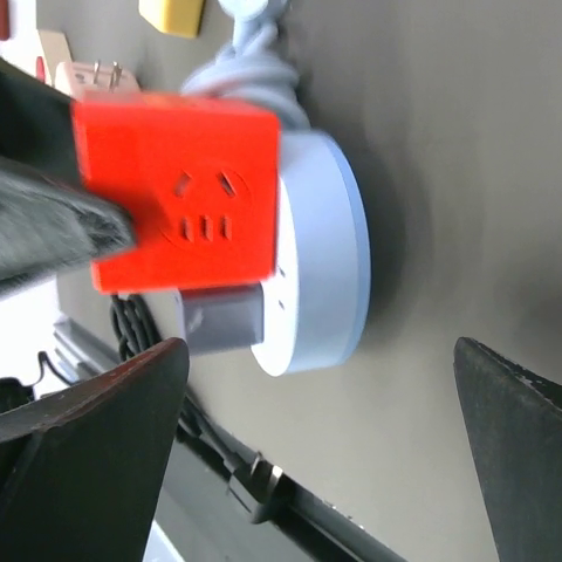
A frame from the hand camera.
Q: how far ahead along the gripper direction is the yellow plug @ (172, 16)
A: 8.6 in
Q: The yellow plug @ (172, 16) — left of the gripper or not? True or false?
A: True
